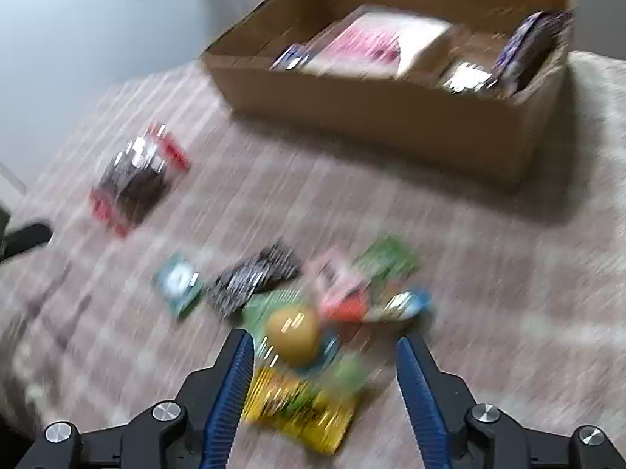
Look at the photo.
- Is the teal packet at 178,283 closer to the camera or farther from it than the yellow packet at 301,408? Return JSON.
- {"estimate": "farther"}
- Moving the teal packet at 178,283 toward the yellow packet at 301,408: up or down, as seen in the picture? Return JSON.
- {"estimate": "down"}
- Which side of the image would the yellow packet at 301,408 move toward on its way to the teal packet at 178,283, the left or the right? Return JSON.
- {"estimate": "left"}
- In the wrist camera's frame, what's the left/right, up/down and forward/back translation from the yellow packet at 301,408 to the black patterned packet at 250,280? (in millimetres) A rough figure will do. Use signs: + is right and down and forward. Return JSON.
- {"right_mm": -29, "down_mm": -52, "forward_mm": 44}
